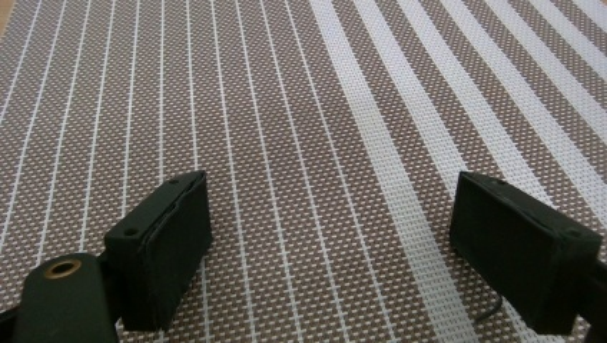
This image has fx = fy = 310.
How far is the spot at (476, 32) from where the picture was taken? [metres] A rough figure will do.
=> 0.15
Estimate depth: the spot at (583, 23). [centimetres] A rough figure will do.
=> 15
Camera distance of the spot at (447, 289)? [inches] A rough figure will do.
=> 4
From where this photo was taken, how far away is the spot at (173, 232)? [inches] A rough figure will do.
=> 3
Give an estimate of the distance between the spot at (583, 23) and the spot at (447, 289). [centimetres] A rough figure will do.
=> 16
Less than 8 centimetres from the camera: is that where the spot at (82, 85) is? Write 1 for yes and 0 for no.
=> 0
